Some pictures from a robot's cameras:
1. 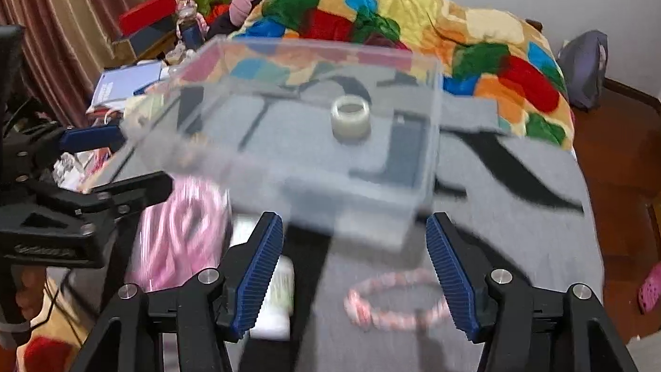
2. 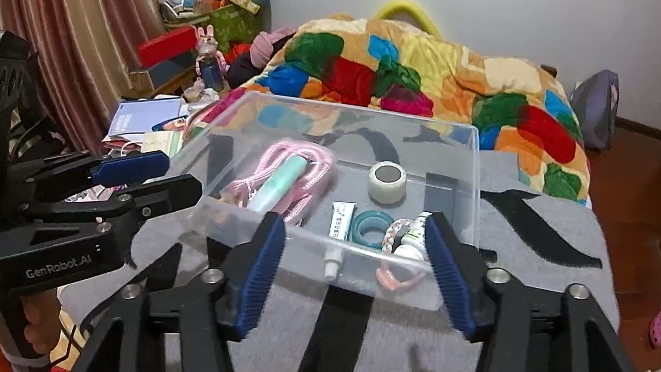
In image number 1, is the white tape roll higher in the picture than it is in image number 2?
yes
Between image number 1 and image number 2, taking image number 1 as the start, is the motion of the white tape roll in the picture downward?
yes
